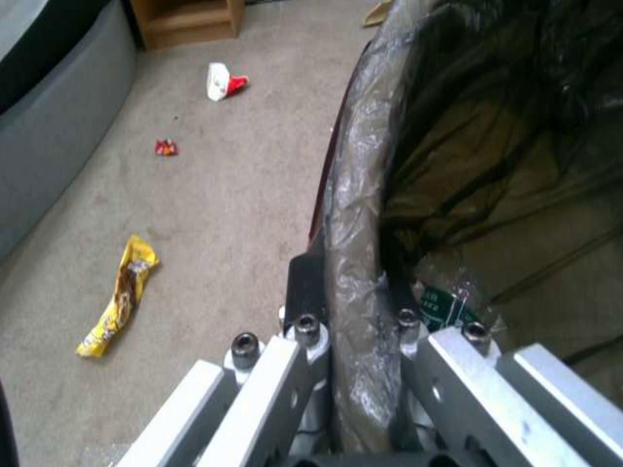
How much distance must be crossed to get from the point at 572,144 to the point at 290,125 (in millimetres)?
825

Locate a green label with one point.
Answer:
(448,308)

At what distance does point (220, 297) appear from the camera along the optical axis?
2.129ft

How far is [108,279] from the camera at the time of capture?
68.9 cm

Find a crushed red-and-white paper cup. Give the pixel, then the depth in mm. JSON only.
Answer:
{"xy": [223, 81], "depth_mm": 1077}

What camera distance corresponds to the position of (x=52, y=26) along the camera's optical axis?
0.85 meters

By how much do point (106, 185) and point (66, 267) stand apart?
0.23m

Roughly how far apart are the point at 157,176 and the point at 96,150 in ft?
0.85

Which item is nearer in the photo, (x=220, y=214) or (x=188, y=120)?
(x=220, y=214)

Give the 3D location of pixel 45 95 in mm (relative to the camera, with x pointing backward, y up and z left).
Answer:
(-806, 265, 680)

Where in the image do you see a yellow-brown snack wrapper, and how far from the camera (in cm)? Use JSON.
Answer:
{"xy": [119, 295], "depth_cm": 64.3}

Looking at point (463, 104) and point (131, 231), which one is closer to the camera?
point (463, 104)

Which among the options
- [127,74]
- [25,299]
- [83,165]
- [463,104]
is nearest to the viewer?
[463,104]

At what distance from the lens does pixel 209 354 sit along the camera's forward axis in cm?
57.4

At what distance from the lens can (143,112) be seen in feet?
3.52

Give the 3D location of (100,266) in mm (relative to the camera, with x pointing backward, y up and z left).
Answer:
(-709, -56, 474)

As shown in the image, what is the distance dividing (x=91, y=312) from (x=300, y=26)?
3.731 feet

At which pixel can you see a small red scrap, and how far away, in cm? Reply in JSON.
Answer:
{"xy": [166, 148], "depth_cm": 93.6}

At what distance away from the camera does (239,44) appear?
51.64 inches

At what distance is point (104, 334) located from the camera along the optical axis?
600 mm

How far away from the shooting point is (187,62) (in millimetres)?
1267
